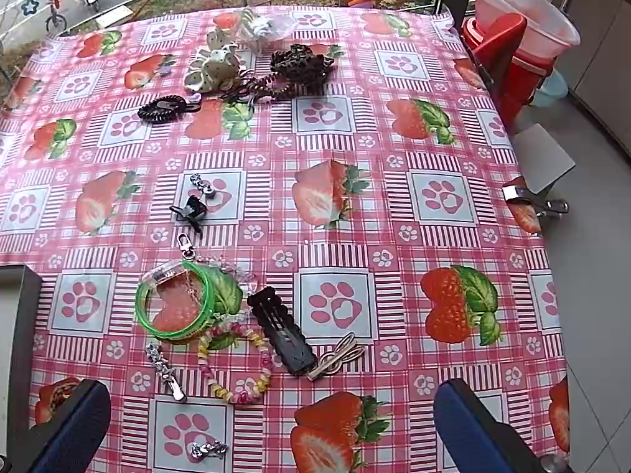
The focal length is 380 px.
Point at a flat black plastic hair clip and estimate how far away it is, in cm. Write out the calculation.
Position in the image: (281, 330)
Edges: (258, 290), (307, 374)
Apparent size = sqrt((307 - 258)^2 + (374 - 290)^2) = 97 px
True size: about 8.7 cm
Distance from the camera = focal length * true size / apparent size = 380 * 8.7 / 97 = 34.1 cm
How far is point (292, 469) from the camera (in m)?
0.292
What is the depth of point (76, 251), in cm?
38.9
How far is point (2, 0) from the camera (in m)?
0.469
